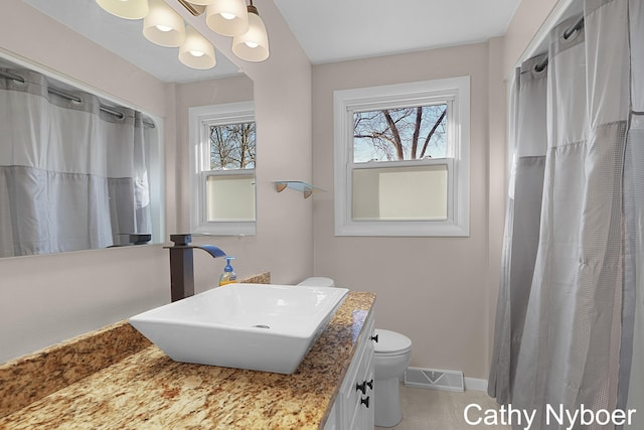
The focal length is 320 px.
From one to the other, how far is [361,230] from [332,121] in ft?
3.00

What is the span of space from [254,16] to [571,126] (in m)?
1.39

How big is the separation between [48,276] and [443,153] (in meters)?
2.40

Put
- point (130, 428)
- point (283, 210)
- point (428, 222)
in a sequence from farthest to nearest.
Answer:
1. point (428, 222)
2. point (283, 210)
3. point (130, 428)

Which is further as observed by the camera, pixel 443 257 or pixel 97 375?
pixel 443 257

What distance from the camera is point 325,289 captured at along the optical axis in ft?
3.63

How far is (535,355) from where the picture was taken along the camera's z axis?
157 centimetres

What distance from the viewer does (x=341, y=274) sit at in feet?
8.38

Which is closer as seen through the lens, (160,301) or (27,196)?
(27,196)

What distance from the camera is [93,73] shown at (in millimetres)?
843

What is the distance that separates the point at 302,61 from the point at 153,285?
197 centimetres

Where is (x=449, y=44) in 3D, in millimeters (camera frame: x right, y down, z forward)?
(932, -1245, 2316)

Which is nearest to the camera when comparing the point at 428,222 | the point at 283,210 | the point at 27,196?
the point at 27,196

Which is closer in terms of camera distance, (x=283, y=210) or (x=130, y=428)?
(x=130, y=428)

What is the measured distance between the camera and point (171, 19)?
104cm

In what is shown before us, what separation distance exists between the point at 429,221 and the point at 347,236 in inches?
25.2

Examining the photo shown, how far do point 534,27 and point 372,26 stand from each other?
944 mm

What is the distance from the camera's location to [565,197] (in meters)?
1.38

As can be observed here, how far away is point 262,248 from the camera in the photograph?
175cm

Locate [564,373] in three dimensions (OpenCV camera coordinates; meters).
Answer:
(0.97, 0.63, 1.27)

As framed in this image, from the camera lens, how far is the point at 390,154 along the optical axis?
8.37 ft

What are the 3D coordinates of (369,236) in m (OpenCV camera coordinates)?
(0.38, 0.17, 2.50)

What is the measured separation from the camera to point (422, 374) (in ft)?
7.75
